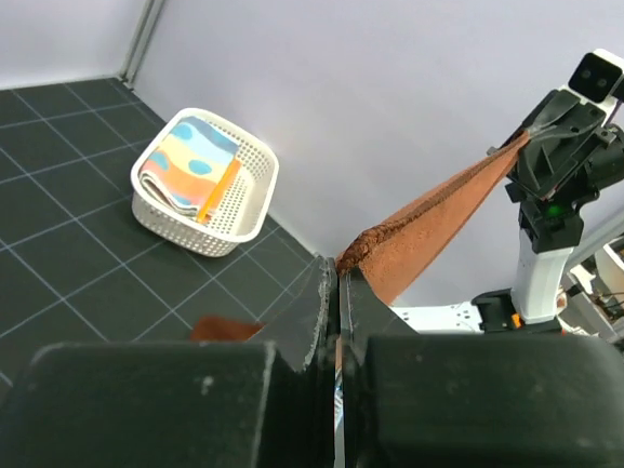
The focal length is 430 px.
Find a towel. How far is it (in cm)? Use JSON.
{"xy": [184, 170], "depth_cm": 78.8}
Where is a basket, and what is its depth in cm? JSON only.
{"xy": [236, 222], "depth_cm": 85.2}
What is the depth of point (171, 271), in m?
0.71
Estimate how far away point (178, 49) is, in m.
0.98
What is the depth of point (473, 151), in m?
0.84
